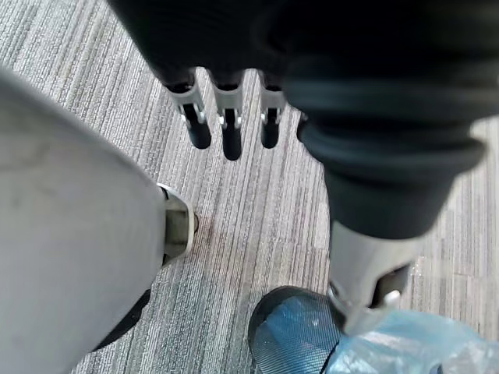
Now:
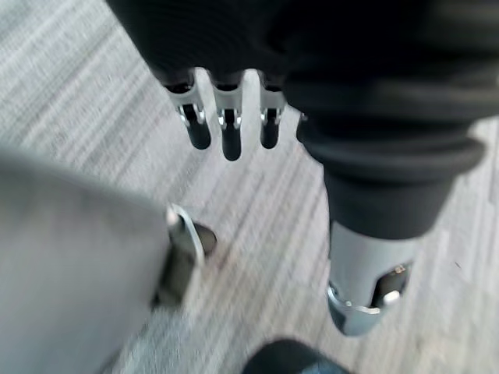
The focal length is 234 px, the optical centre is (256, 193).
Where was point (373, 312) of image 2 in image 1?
on the gripper
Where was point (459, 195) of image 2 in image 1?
hidden
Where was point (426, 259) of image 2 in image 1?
hidden
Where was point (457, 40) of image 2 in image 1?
on the gripper
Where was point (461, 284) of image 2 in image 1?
hidden
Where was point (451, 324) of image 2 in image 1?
[422, 243]
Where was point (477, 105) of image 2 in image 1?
on the gripper
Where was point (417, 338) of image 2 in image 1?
hidden
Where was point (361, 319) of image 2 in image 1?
on the gripper
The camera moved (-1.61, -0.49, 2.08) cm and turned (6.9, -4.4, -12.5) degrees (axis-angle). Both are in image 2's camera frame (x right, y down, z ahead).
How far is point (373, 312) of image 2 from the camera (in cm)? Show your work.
Same point in image 1: it moves with the camera, so can't triangulate
Depth ≈ 6.9 cm
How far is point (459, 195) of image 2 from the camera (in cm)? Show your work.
Same point in image 1: hidden, so can't triangulate
Depth ≈ 64.0 cm
